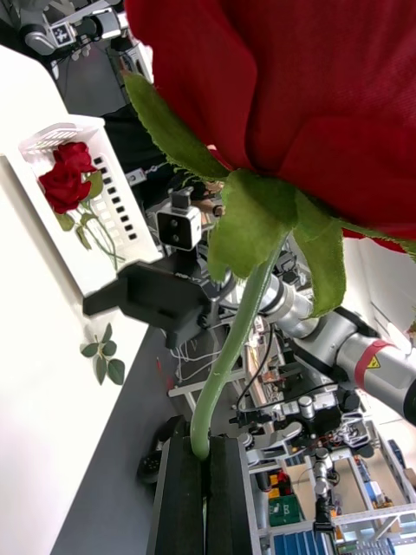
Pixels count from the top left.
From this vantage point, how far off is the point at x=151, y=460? 83.8 in
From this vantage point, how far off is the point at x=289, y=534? 159.4 in
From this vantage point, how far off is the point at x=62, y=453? 20.0 in
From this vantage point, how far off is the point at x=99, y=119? 30.2 in
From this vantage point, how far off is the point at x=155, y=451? 87.6 in
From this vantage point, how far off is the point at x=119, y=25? 66.0 in
